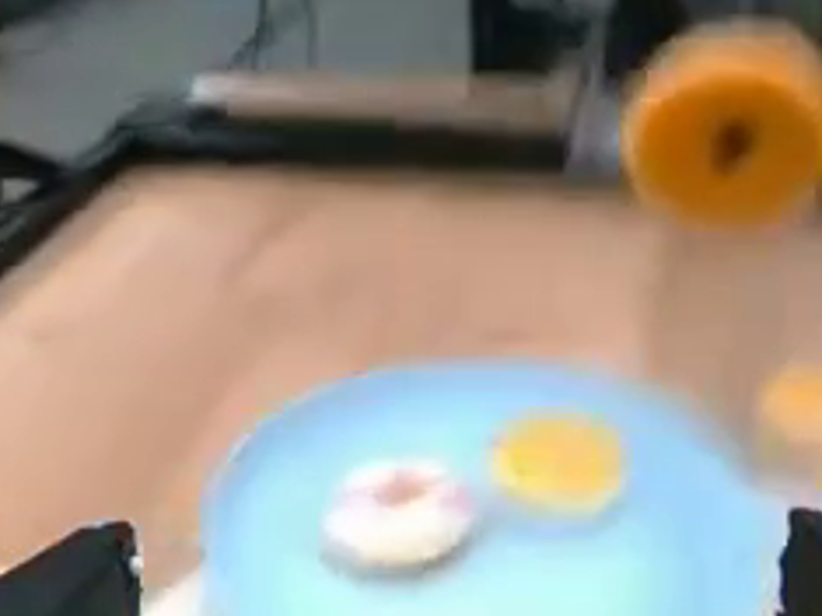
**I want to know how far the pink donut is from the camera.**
38.8 centimeters.

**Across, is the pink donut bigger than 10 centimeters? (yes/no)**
No.

